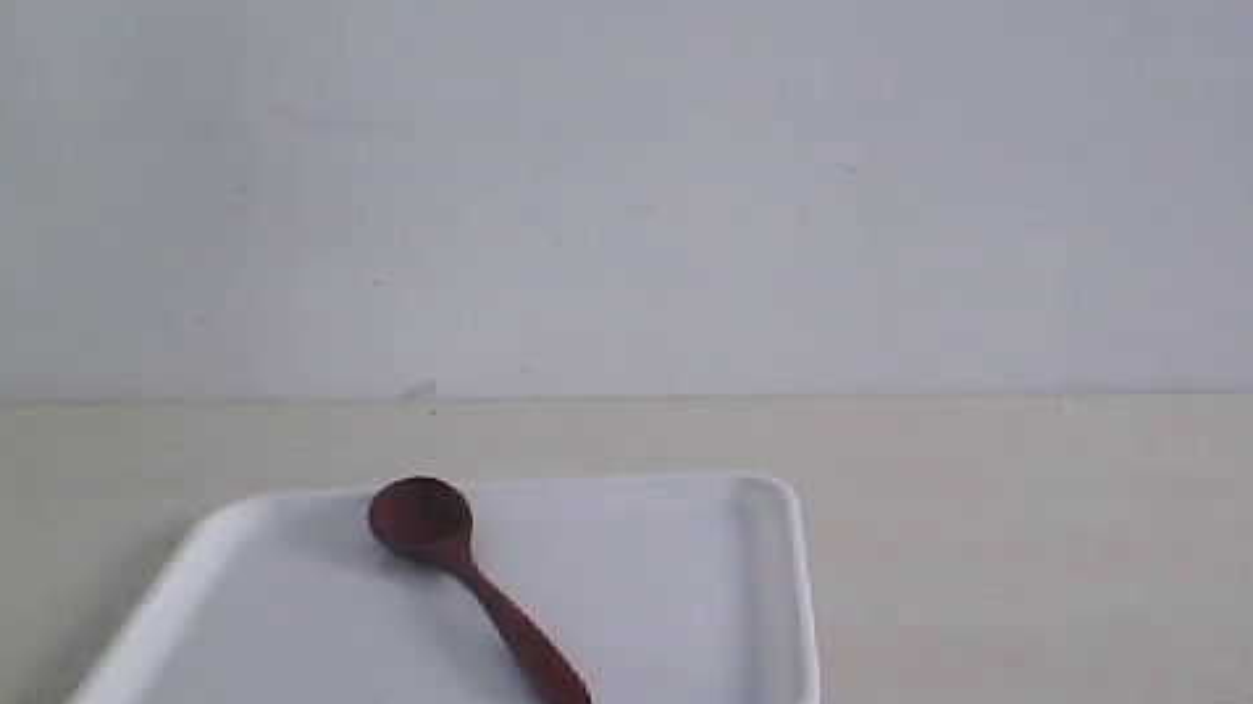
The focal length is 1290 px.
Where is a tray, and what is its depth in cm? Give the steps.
Location: (292, 652)
Edge pixels: (108, 647), (811, 609)
Apparent size = sqrt((811 - 108)^2 + (647 - 609)^2) = 704 px
Real size ≈ 26.0 cm
Depth = focal length * real size / apparent size = 1290 * 26.0 / 704 = 47.6 cm
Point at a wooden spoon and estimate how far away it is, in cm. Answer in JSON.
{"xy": [421, 518], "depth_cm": 56.6}
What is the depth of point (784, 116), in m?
0.628
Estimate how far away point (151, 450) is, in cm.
65.3
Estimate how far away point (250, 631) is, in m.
0.506
